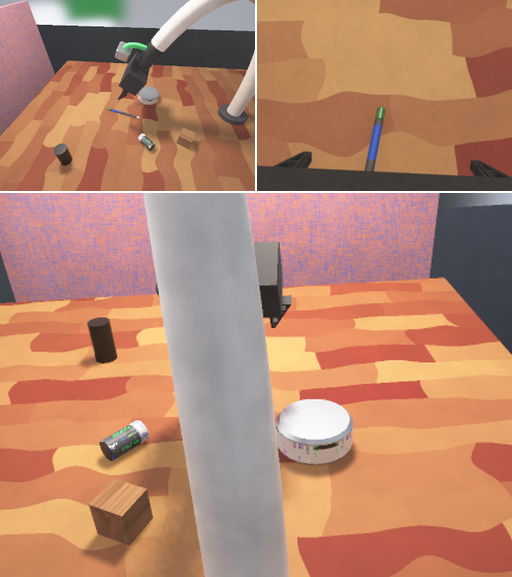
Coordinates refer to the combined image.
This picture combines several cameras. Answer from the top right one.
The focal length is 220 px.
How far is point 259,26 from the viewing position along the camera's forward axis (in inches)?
10.50

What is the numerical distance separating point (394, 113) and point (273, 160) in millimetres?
129

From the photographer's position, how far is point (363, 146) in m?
0.229

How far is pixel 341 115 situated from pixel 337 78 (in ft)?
0.141

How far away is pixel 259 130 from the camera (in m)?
0.227

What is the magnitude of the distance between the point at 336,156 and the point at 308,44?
134 millimetres

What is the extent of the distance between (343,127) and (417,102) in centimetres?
8.4

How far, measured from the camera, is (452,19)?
11.34 inches

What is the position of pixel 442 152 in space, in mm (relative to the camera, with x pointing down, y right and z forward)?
(59, 59, 232)

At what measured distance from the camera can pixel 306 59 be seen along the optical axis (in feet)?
0.842

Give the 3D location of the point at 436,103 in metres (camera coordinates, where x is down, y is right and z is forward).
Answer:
(0.009, 0.057, 0.249)

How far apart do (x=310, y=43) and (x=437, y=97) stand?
0.160 m

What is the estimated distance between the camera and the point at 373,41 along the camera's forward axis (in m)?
0.270

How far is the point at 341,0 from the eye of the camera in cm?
28.7

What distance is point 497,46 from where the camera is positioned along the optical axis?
0.915 ft

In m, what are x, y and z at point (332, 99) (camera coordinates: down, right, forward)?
(0.005, -0.057, 0.243)

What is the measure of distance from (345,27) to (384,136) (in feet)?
0.459

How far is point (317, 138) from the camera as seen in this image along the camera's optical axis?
0.749 feet

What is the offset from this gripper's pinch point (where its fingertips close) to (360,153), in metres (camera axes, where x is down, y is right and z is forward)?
(0.023, -0.028, 0.101)
